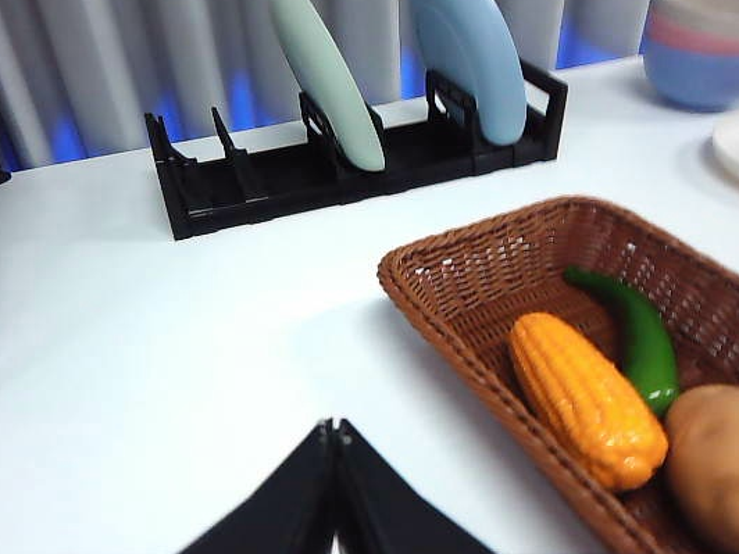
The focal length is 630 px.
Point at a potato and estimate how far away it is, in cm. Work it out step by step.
Location: (717, 422)
Edges: (716, 385), (716, 547)
Size in the image = 547 - 385 = 162 px
Physical size ~ 8.0 cm
Distance from the camera = focal length * physical size / size in the image = 630 * 8.0 / 162 = 31.1 cm
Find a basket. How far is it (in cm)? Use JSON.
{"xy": [460, 283], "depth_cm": 46.3}
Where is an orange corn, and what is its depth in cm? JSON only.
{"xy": [584, 399], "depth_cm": 33.1}
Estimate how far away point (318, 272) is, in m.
0.542
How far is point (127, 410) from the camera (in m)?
0.427
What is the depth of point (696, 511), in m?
0.298
